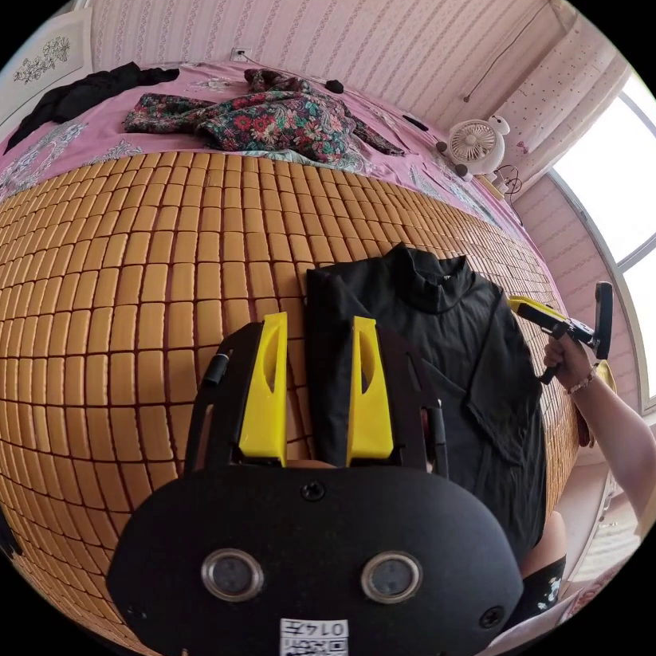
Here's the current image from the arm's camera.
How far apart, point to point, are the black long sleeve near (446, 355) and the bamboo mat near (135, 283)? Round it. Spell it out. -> thirty-three centimetres
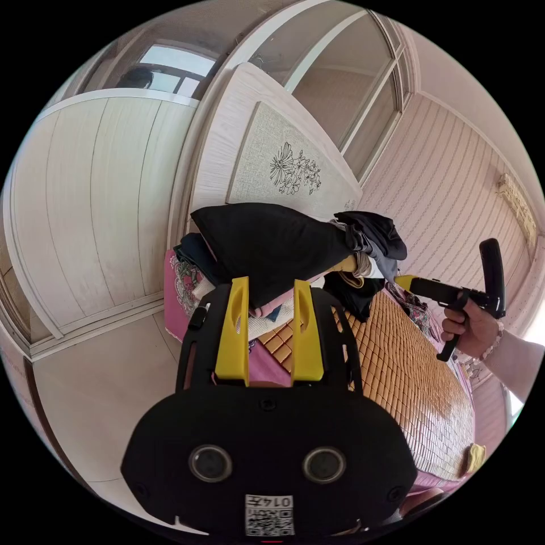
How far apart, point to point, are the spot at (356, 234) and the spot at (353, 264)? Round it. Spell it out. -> nine centimetres
